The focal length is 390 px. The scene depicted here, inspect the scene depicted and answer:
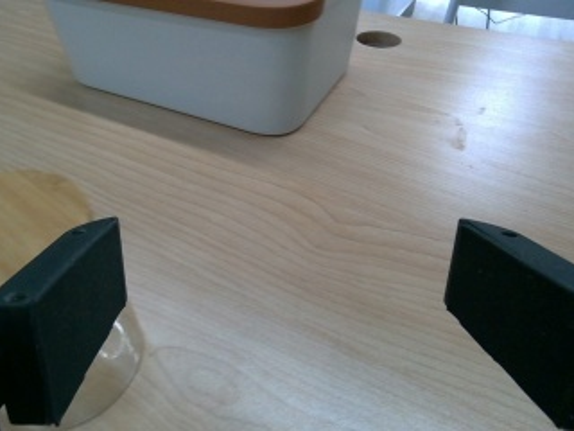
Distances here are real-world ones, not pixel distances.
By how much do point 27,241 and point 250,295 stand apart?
0.112 metres

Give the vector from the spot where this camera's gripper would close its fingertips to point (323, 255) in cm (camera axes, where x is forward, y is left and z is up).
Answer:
(10.9, -2.2, -1.4)

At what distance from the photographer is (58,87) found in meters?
0.353

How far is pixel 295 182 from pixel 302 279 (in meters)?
0.079

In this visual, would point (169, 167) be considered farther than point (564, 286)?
Yes

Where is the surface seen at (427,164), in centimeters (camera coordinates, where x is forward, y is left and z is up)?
(28.5, -9.8, 3.6)

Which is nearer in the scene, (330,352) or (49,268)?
(49,268)

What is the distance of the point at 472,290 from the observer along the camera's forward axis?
92mm

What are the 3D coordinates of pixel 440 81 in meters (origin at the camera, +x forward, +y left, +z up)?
(0.375, -0.141, 0.124)

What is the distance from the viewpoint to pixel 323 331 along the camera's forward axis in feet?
0.620

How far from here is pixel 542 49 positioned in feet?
1.416

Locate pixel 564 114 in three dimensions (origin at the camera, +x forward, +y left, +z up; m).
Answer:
(0.339, -0.224, 0.083)

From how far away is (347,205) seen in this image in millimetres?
250

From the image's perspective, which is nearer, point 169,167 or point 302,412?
point 302,412

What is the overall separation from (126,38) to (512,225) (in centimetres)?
29.8

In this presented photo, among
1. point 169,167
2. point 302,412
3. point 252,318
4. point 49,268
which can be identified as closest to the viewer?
point 49,268

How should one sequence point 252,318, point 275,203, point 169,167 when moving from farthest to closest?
1. point 169,167
2. point 275,203
3. point 252,318

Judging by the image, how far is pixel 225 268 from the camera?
0.212 m

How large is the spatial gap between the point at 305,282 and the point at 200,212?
3.19 inches

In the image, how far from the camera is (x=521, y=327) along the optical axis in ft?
0.260

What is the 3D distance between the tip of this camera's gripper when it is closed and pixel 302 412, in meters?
0.089

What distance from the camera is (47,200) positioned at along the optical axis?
0.124 meters

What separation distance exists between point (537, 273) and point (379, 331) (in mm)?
124

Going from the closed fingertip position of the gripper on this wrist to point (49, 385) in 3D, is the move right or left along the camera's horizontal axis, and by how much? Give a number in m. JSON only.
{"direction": "left", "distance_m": 0.038}

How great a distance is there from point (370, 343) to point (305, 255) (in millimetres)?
58

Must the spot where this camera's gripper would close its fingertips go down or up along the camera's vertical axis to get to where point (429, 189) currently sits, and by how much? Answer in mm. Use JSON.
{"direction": "up", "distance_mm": 26}

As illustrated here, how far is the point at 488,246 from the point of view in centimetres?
8.6
